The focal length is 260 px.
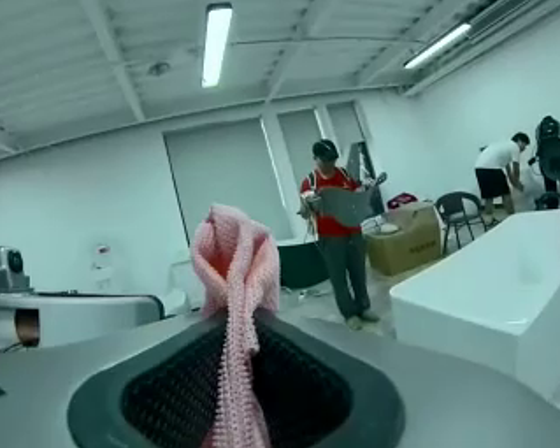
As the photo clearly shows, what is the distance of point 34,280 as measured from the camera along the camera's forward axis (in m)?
2.686

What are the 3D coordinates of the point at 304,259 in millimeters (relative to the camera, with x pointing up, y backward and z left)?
(-437, -3339, -306)

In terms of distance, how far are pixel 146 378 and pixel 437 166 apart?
5692mm

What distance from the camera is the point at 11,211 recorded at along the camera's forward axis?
256.1 cm

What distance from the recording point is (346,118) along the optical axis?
4.395 m

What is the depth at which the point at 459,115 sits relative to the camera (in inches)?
157.42

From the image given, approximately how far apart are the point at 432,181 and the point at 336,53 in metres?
3.088

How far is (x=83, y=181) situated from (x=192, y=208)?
155.5 cm

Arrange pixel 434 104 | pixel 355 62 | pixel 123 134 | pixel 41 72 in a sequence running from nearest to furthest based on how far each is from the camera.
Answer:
1. pixel 41 72
2. pixel 123 134
3. pixel 355 62
4. pixel 434 104

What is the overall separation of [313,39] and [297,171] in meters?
1.989

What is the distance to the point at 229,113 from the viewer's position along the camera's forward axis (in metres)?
3.643

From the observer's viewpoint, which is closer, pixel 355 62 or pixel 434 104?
pixel 355 62

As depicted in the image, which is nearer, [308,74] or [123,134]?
[123,134]

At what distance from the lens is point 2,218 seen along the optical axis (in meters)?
2.515

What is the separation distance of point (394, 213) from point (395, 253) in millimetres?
589

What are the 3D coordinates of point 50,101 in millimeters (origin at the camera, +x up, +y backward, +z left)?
(1291, -2068, 2546)

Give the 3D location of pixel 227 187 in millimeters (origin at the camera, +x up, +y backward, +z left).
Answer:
(523, -3723, 754)

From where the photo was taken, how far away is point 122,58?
5.804ft

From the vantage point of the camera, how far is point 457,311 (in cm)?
100.5

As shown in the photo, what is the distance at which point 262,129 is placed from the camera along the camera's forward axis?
3896 millimetres

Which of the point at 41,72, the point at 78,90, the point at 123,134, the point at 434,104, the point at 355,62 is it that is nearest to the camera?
the point at 41,72

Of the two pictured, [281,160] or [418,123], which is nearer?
[281,160]

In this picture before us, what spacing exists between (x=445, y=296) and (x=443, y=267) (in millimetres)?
352
